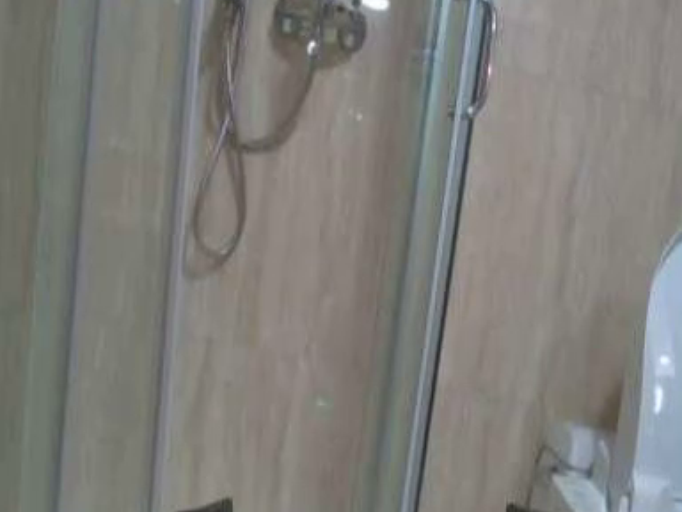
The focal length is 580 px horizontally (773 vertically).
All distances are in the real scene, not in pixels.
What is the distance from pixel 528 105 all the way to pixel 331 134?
48.7 centimetres

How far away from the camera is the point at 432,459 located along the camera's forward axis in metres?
1.417

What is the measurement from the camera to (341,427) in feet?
4.564

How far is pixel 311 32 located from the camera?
1.367 meters

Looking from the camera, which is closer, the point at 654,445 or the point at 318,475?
the point at 654,445

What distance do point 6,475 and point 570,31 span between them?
1.479 metres

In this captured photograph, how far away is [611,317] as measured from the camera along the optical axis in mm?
1463

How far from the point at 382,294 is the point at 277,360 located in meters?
0.278

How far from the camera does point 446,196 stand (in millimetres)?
1004

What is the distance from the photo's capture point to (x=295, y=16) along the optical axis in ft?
4.435

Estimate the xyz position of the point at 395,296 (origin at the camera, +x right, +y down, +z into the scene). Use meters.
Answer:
(0.135, 0.073, 1.397)

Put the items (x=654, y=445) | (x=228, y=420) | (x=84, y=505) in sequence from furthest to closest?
(x=228, y=420)
(x=654, y=445)
(x=84, y=505)

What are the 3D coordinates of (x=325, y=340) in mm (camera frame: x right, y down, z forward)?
(-32, 153, 1388)

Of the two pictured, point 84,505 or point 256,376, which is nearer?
point 84,505

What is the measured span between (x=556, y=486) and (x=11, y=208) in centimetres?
117.8

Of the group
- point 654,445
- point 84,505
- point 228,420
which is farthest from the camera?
point 228,420

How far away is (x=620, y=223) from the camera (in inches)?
57.73

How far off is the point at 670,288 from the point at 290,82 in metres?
0.898

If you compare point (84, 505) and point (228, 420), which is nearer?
point (84, 505)

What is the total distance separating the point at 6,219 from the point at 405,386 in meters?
0.784

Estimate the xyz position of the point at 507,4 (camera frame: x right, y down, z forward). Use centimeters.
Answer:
(39.8, -44.4, 141.7)

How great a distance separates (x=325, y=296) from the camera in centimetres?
138.8

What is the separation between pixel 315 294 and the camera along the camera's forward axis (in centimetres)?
138.6
